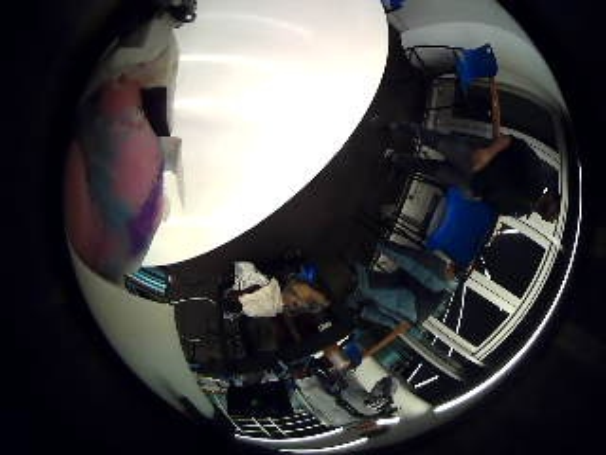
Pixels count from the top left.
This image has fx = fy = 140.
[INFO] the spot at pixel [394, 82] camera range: 47.3 inches
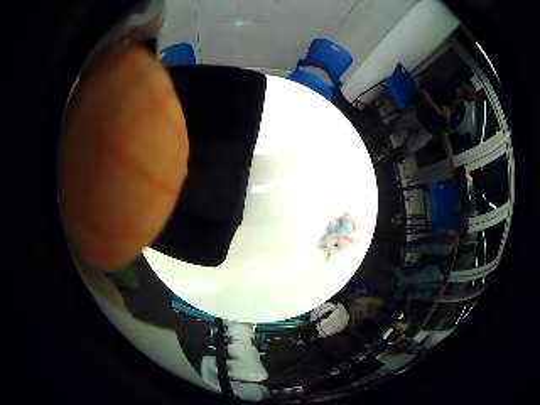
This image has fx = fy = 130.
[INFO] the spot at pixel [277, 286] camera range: 12.8 inches
